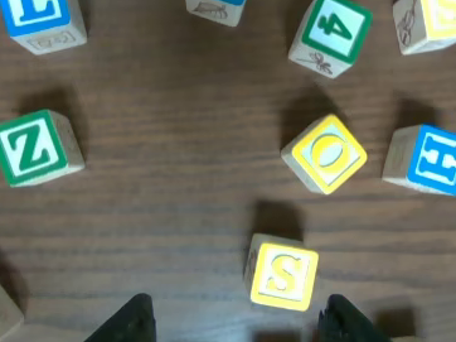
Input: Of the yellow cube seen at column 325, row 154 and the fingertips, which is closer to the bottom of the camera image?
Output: the fingertips
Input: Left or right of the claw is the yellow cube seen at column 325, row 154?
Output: right
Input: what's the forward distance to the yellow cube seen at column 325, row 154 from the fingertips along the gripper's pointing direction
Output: 4.6 inches
